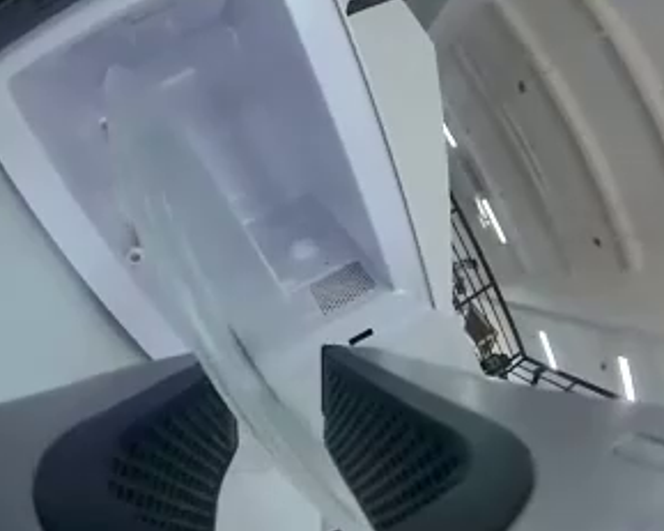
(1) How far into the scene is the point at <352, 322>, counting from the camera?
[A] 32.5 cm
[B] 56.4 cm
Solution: A
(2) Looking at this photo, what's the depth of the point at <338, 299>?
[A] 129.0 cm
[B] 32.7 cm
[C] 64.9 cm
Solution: B
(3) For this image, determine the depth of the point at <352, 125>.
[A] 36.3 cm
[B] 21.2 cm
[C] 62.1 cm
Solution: B
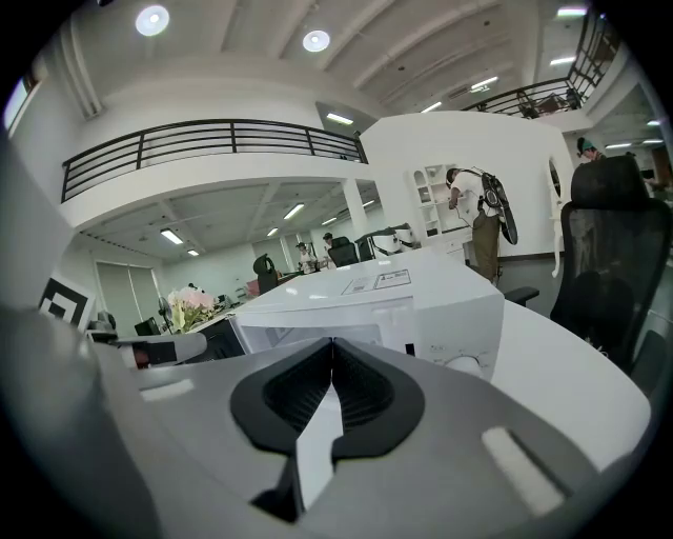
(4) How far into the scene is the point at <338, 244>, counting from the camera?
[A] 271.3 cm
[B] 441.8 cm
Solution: A
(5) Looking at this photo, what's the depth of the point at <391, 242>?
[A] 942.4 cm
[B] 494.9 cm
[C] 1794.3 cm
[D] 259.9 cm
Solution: D
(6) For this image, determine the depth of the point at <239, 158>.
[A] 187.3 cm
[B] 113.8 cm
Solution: A
